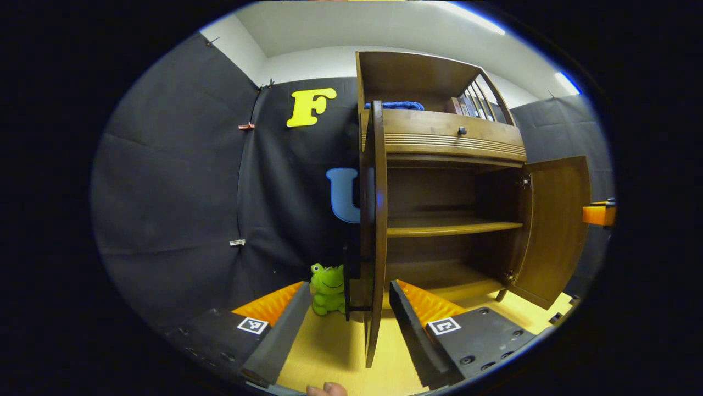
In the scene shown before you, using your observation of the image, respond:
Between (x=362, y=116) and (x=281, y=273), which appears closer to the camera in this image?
(x=362, y=116)

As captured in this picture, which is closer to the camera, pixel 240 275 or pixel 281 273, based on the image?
pixel 240 275

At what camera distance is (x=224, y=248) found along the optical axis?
2.118ft

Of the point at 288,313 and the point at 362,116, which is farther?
the point at 362,116

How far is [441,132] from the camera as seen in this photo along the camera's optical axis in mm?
407

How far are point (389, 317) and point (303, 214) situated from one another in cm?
67.2

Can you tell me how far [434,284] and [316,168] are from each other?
0.825 m

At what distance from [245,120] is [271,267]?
98.7 cm

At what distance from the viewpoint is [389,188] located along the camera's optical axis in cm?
76.7

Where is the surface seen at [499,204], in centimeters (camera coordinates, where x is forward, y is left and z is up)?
(52.3, -60.5, -1.5)

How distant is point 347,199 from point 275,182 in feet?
1.314

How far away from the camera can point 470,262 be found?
2.312 ft

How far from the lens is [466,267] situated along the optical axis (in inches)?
25.95

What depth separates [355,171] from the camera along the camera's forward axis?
33.37 inches

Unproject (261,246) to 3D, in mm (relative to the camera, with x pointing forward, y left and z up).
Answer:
(851, 490, -282)

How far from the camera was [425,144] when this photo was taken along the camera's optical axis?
414 millimetres

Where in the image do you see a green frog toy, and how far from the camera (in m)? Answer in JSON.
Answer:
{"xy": [328, 289], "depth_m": 0.529}

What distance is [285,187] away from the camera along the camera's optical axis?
876mm
